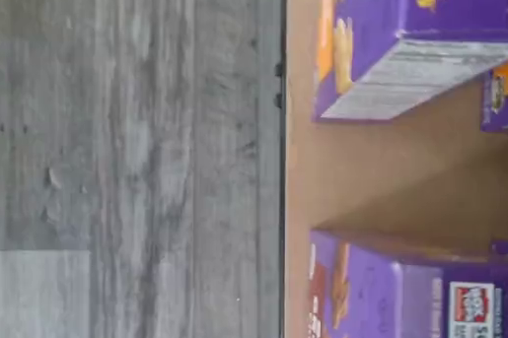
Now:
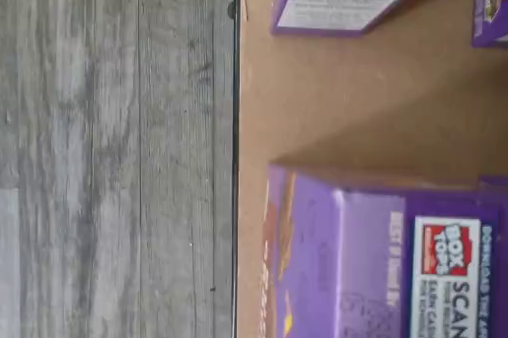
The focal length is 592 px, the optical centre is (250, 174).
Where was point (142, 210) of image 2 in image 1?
[196, 268]
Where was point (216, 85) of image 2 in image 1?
[260, 159]
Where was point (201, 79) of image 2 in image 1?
[247, 154]
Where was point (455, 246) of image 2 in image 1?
[477, 302]
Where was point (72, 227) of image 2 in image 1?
[135, 283]
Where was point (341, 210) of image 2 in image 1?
[399, 277]
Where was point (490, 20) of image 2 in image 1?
[496, 111]
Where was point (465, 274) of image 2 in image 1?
[484, 321]
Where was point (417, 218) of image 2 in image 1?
[451, 282]
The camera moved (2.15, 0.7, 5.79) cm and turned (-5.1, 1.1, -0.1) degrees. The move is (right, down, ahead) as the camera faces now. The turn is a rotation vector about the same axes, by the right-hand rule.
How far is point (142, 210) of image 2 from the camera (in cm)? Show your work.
Match in image 1: (196, 268)
Lens distortion: small
Without the rotation = (196, 268) rotated by (5.1, -1.1, 0.1) degrees = (185, 215)
Parallax in x = 185 - 142 = 43 px
Pixels from centre = 185 - 250 = -65 px
Depth = (focal length * move right - pixels from centre * move ahead) / parallax = (592 * 2.15 - (-65) * 5.79) / 43 = (1272.8 - (-376.35)) / 43 = 1649.15 / 43 = 38.4 cm
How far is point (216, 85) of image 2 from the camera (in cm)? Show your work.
Match in image 1: (260, 159)
Lens distortion: small
Without the rotation = (260, 159) rotated by (5.1, -1.1, 0.1) degrees = (249, 106)
Parallax in x = 249 - 216 = 33 px
Pixels from centre = 249 - 250 = -1 px
Depth = (focal length * move right - pixels from centre * move ahead) / parallax = (592 * 2.15 - (-1) * 5.79) / 33 = (1272.8 - (-5.79)) / 33 = 1278.59 / 33 = 38.7 cm
